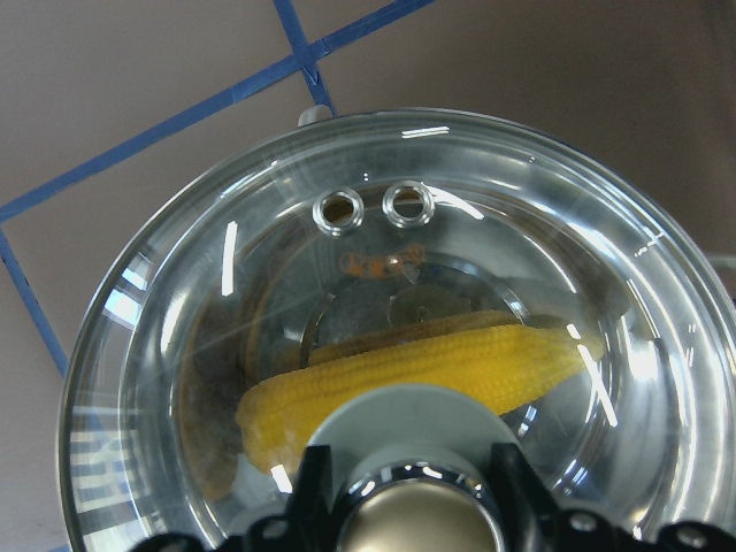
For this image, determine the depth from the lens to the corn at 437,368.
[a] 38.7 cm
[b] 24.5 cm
b
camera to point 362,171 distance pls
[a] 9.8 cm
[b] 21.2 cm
b
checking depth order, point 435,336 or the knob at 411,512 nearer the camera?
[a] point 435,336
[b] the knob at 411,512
b
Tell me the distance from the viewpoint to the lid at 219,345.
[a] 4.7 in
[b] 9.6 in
b
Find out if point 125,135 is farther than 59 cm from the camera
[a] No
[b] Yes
a
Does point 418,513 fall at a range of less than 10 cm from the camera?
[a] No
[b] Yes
a
